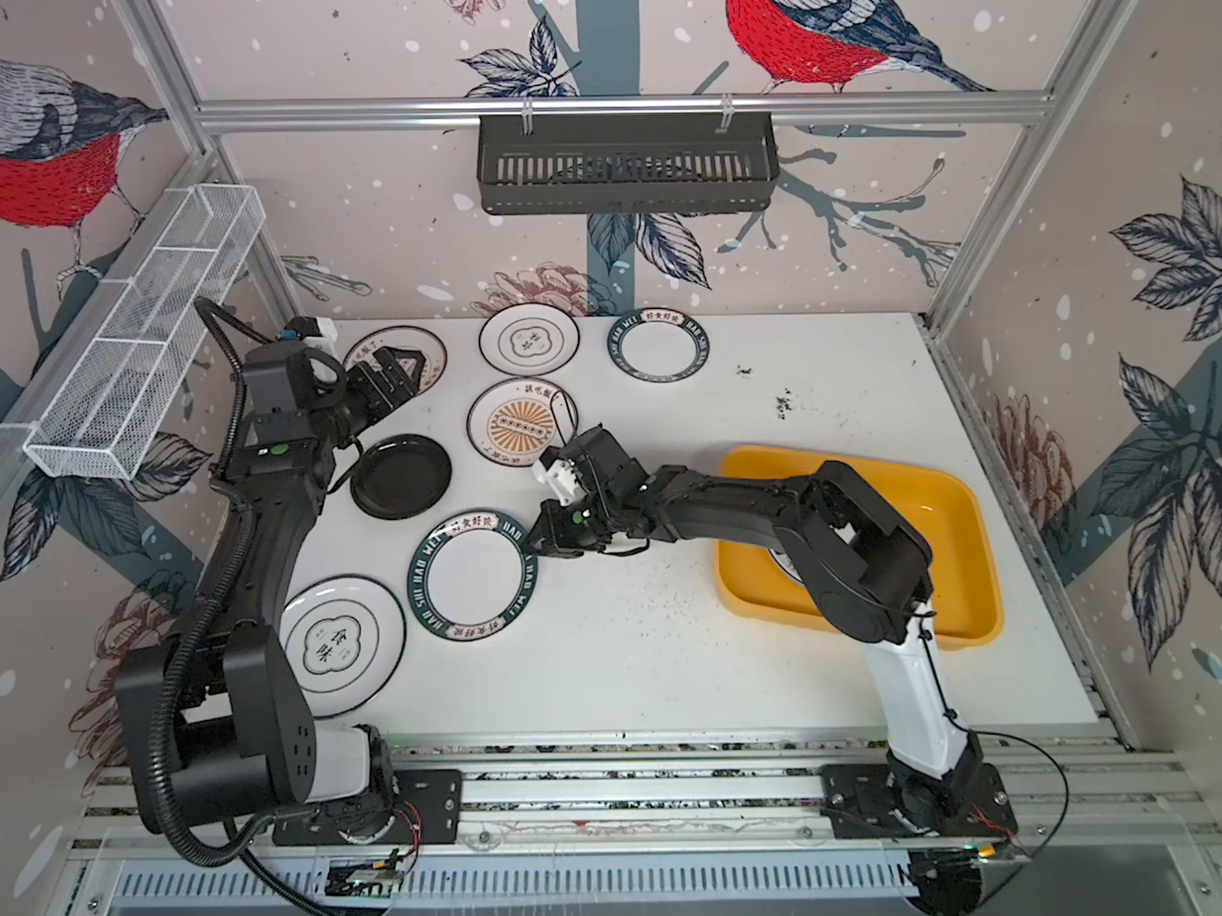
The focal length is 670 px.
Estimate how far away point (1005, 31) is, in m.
0.885
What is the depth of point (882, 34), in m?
0.893
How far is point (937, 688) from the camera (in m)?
0.605
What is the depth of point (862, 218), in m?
1.114
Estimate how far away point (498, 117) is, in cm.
93.4
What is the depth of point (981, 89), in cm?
94.9
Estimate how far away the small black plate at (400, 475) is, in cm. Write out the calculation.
Endpoints: (364, 511), (436, 439)
Real span ≈ 14.8 cm
Span in pixels = √((436 − 364)² + (511 − 439)²) = 102 px
Distance from the camera = focal length × real span ÷ span in pixels = 670 × 14.8 ÷ 102 = 97.2 cm
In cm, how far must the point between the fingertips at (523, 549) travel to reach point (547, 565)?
4.6
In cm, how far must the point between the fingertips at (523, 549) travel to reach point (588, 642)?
15.0
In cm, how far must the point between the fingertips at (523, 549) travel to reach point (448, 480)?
16.5
